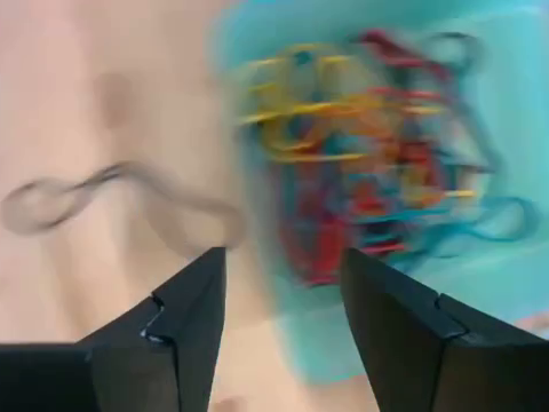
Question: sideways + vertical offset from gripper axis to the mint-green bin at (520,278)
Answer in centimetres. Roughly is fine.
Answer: The alignment correction needed for the mint-green bin at (520,278) in the end effector's frame is 18cm right and 9cm down.

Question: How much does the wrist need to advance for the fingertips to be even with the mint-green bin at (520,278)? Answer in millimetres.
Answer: The gripper's remaining advance to be level with the mint-green bin at (520,278) is 133mm.

